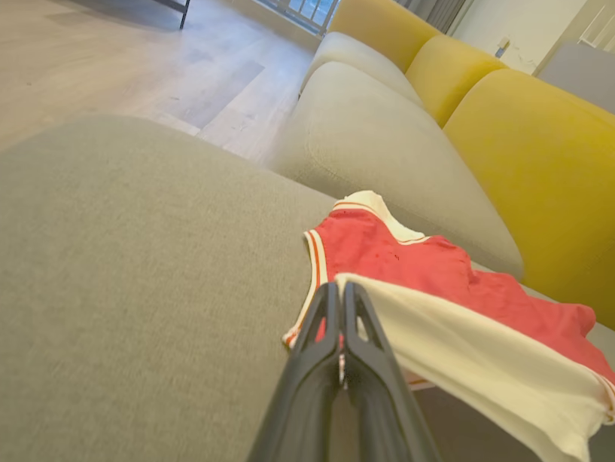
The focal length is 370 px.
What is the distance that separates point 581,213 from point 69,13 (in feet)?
6.40

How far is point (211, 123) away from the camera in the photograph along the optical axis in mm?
1393

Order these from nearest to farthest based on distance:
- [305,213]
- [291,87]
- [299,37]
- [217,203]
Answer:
1. [217,203]
2. [305,213]
3. [291,87]
4. [299,37]

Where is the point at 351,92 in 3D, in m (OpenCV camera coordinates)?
(0.130, -0.403, 1.099)

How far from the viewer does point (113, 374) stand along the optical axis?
197 millimetres

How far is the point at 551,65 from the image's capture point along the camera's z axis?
1.60 meters

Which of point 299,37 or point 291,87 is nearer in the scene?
point 291,87

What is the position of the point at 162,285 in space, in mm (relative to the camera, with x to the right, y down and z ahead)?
(-97, 37, 253)

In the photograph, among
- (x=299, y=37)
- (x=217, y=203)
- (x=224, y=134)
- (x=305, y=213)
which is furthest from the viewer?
(x=299, y=37)

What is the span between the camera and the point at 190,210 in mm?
329

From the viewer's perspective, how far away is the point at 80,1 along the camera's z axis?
69.16 inches

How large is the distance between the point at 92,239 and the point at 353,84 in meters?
1.12

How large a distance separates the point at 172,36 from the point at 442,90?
54.47 inches

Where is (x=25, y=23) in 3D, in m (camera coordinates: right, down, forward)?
(-0.961, -0.707, 1.345)

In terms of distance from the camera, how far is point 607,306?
27.34 inches

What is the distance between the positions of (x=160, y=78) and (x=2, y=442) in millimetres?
1568

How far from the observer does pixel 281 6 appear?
3627 millimetres

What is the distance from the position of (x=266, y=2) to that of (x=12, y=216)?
157.07 inches

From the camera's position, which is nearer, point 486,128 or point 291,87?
point 486,128

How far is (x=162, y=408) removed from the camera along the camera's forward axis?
0.19 m

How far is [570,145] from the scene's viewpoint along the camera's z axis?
848 mm

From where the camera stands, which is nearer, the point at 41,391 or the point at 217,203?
the point at 41,391

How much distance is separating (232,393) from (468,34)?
324.4cm
